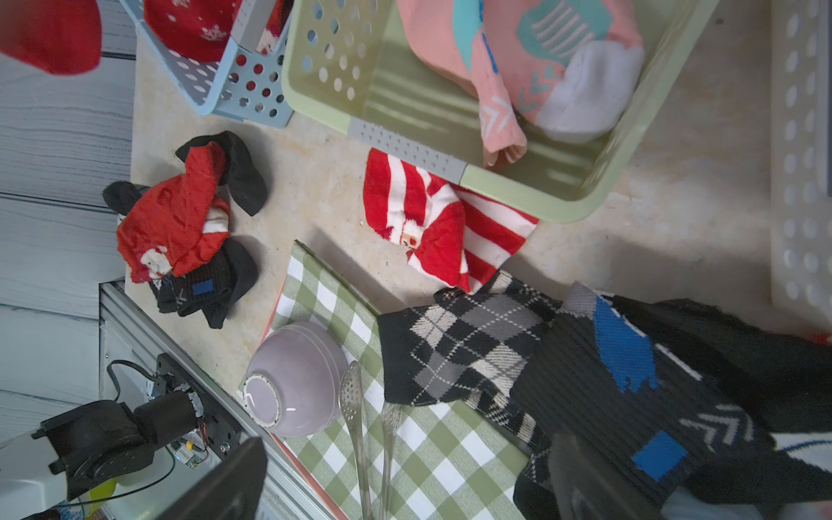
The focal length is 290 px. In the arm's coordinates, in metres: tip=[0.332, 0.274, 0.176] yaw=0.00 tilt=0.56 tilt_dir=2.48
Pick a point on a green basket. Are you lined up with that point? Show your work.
Green basket: at (356, 80)
Spot straight below the gripper: (489, 332)
Error right in the picture: about -0.111 m
Error up in the picture: about 0.176 m
Picture right, in the arm's axes = (cos(yaw), sin(yaw)) = (cos(0.00), sin(0.00)) = (1.000, 0.000)
Picture up, in the arm's axes = (-sin(yaw), cos(yaw)) = (0.000, 1.000)
Move = error right * picture right + error up * picture up = -0.111 * (1.000, 0.000) + 0.176 * (0.000, 1.000) = (-0.111, 0.176) m
Target = tip + move = (0.332, 0.274) + (-0.111, 0.176) = (0.221, 0.450) m
Length of the move = sqrt((-0.111)^2 + 0.176^2) = 0.208 m
Lined up (within 0.02 m)? 0.208 >= 0.02, so no
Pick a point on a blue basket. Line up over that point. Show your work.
Blue basket: at (247, 96)
Spot straight below the gripper: (489, 332)
Error right in the picture: about -0.199 m
Error up in the picture: about 0.168 m
Picture right, in the arm's axes = (cos(yaw), sin(yaw)) = (cos(0.00), sin(0.00)) = (1.000, 0.000)
Picture up, in the arm's axes = (-sin(yaw), cos(yaw)) = (0.000, 1.000)
Move = error right * picture right + error up * picture up = -0.199 * (1.000, 0.000) + 0.168 * (0.000, 1.000) = (-0.199, 0.168) m
Target = tip + move = (0.332, 0.274) + (-0.199, 0.168) = (0.133, 0.442) m
Length of the move = sqrt((-0.199)^2 + 0.168^2) = 0.260 m
Already lined up (within 0.02 m)? 0.260 >= 0.02, so no
